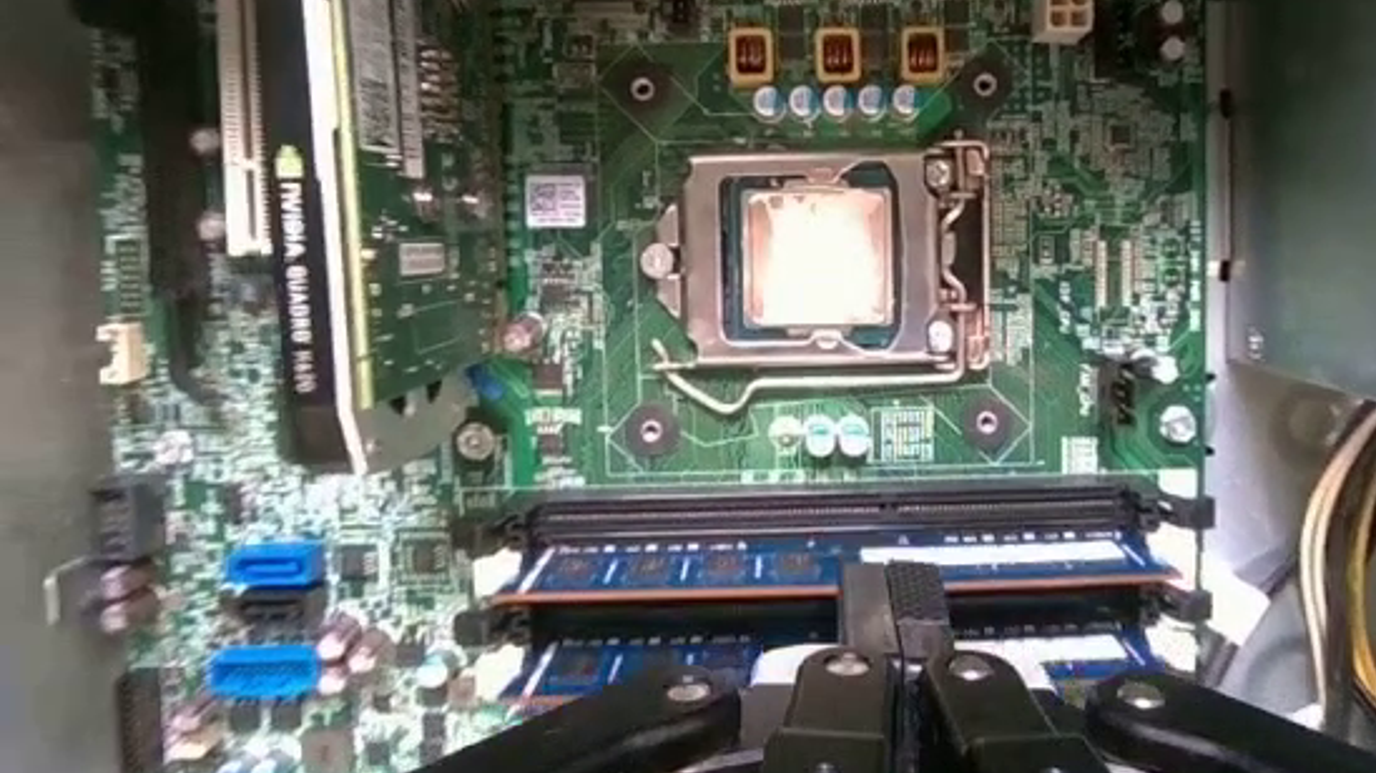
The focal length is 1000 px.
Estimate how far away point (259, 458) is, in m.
0.22
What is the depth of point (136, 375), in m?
0.22
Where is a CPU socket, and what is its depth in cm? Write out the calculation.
Position in the image: (839, 264)
Opposite edges: (657, 284), (986, 265)
Span in pixels = sqrt((986 - 657)^2 + (284 - 265)^2) = 330 px
Real span: about 7.2 cm
Distance = focal length * real span / span in pixels = 1000 * 7.2 / 330 = 21.8 cm
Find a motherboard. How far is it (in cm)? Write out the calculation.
Position in the image: (628, 101)
Opposite edges: (104, 237), (1204, 237)
Span in pixels = 1204 - 104 = 1100 px
Real span: about 24.3 cm
Distance = focal length * real span / span in pixels = 1000 * 24.3 / 1100 = 22.1 cm
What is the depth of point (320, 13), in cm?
14.4
